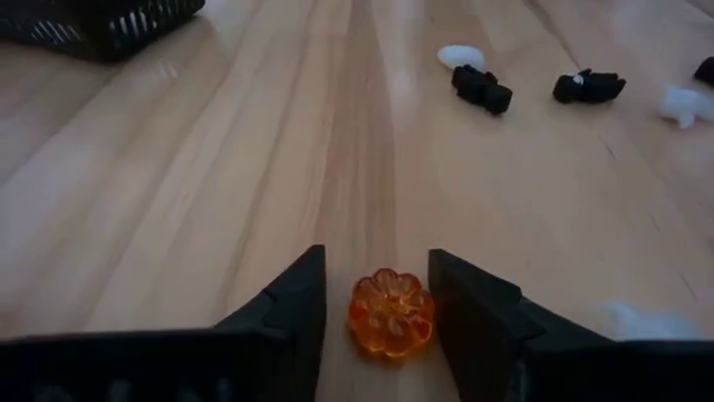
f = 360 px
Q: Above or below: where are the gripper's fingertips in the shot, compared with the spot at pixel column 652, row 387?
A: above
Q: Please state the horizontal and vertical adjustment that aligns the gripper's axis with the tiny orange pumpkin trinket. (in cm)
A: left by 0.2 centimetres / down by 0.0 centimetres
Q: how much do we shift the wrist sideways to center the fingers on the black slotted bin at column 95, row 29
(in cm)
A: left by 12.6 centimetres
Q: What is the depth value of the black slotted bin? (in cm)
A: approx. 15.6 centimetres
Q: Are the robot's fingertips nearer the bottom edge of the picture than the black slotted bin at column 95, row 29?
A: yes
